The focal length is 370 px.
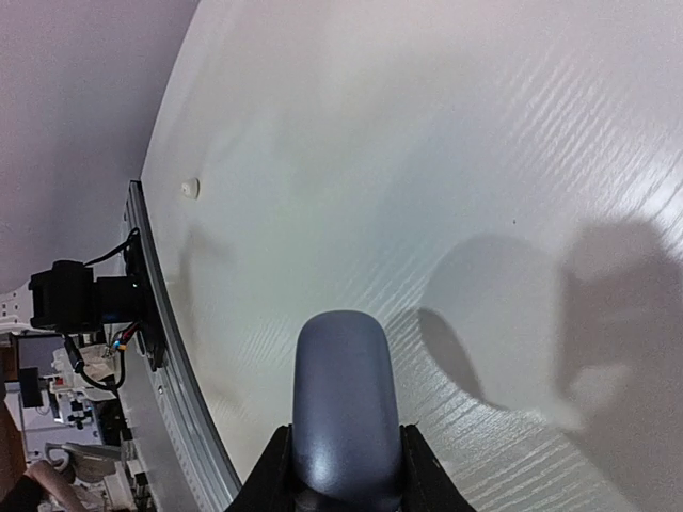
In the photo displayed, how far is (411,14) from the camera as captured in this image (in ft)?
0.448

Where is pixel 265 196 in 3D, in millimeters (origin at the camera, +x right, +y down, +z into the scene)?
(-48, -36, 218)

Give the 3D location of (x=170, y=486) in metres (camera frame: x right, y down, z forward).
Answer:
(-0.278, 0.373, 0.458)

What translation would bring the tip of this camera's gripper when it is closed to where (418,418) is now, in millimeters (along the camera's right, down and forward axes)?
(30, 14, 43)

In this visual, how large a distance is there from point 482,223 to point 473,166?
0.067ft

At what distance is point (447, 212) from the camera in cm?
12.9

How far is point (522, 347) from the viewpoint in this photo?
0.354 feet

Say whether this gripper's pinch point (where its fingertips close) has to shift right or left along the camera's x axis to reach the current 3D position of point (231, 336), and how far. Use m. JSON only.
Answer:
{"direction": "left", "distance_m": 0.083}

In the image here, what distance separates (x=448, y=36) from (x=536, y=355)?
12.4cm

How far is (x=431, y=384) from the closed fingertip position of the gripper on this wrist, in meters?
0.052

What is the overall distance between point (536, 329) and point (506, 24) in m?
0.109

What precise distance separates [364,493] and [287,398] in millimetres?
149

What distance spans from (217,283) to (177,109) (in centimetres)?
22.7

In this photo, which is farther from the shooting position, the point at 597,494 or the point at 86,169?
the point at 86,169

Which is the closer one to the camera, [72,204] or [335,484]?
[335,484]

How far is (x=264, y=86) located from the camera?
222 millimetres

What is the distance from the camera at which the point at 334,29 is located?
0.568 feet

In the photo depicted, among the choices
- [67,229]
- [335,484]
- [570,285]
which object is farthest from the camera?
[67,229]

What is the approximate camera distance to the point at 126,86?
1.394 ft

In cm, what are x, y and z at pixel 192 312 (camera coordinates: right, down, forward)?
(-13.7, 5.2, 31.0)

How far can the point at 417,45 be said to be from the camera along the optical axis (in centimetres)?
13.5

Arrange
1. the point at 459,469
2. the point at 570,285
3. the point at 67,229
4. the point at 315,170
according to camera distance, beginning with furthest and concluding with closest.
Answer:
the point at 67,229, the point at 315,170, the point at 459,469, the point at 570,285

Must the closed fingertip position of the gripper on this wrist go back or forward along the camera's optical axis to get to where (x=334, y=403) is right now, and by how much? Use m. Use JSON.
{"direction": "back", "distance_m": 0.019}

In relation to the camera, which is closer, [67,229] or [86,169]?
[86,169]

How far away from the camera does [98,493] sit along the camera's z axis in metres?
0.757

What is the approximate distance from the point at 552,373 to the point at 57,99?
604 mm

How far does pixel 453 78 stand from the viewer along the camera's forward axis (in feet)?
0.409
